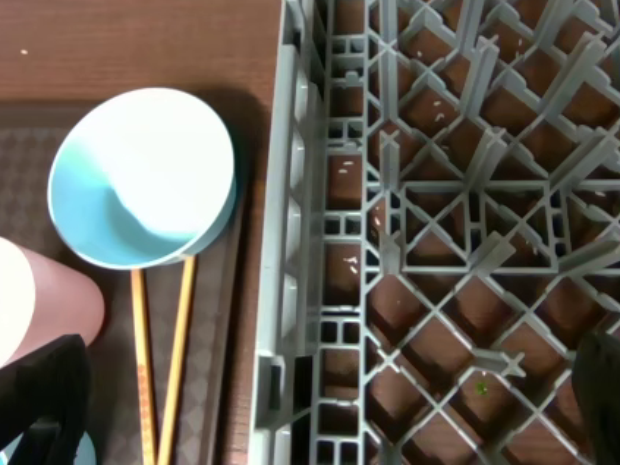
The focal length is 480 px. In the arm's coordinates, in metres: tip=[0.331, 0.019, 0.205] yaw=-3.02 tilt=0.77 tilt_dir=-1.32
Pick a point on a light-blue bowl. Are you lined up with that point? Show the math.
Light-blue bowl: at (142, 176)
Spot straight below the gripper: (377, 365)
Offset right in the picture ≈ -0.163 m
Offset up in the picture ≈ 0.126 m
Picture right, in the arm's axes = (cos(yaw), sin(yaw)) = (cos(-3.02), sin(-3.02)) = (-0.993, -0.121)
Picture up, in the arm's axes = (-sin(yaw), cos(yaw)) = (0.121, -0.993)
Move = offset right · picture right + offset up · picture up = -0.163 · (-0.993, -0.121) + 0.126 · (0.121, -0.993) = (0.177, -0.105) m
Target = tip + move = (0.331, 0.019) + (0.177, -0.105) = (0.508, -0.086) m
Length of the move = √(0.177² + (-0.105)²) = 0.206 m
Lined up (within 0.02 m)? 0.206 ≥ 0.02, so no
